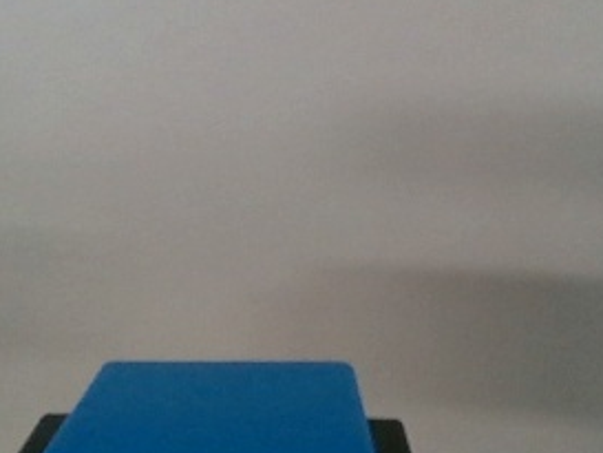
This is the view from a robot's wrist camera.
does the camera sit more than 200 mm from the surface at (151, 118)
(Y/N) Y
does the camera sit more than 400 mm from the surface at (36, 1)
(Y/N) N
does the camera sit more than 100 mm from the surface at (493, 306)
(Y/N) Y
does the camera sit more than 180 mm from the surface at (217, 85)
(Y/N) Y
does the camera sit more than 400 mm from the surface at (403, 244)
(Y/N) N
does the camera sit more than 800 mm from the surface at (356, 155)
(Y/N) N
